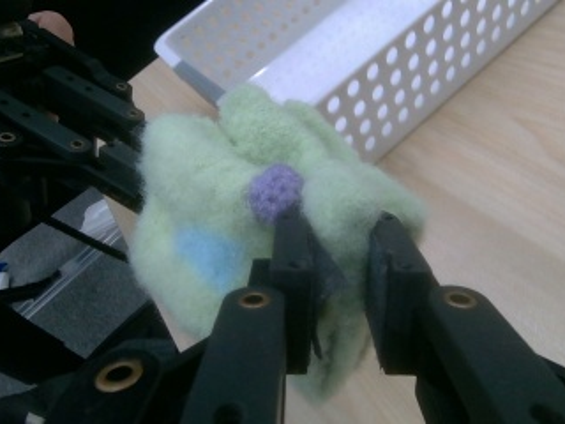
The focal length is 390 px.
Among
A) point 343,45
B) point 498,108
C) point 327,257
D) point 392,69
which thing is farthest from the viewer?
point 343,45

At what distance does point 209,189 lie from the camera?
0.104 metres

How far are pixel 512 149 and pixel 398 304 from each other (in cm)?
20.2

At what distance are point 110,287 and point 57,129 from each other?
3.856 feet

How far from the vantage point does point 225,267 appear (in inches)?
3.99

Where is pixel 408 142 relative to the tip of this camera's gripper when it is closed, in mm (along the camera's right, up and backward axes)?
(75, 55, -151)

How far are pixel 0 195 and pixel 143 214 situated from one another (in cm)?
13.7

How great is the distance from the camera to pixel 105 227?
136.8 cm

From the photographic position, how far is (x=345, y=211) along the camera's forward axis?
0.089 meters

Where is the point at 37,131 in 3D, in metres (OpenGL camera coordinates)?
(-0.091, 0.030, -0.146)

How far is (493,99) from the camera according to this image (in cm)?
25.3

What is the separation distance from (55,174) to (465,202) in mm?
208

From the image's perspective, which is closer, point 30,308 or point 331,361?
point 331,361

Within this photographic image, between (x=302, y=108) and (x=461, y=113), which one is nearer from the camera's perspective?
(x=302, y=108)

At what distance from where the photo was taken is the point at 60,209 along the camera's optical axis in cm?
157.3

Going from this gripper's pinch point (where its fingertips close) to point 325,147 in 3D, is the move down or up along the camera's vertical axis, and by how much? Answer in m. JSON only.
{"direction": "up", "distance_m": 0.025}

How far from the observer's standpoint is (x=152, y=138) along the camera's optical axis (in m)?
0.136

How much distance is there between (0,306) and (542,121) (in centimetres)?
56.5

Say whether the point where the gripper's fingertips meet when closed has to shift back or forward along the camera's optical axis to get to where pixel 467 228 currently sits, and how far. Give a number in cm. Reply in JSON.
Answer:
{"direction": "forward", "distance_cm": 10.1}

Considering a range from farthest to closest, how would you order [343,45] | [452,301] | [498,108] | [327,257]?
[343,45]
[498,108]
[327,257]
[452,301]

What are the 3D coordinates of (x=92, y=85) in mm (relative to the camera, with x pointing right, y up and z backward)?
(-89, 59, -183)

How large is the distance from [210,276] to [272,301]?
1.56 inches

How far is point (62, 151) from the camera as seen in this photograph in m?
0.146

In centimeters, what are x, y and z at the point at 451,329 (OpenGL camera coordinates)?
(2.7, -1.9, -6.0)

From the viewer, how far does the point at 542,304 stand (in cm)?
17.7

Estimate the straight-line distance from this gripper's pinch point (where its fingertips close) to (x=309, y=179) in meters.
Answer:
0.022

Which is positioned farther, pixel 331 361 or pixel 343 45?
pixel 343 45
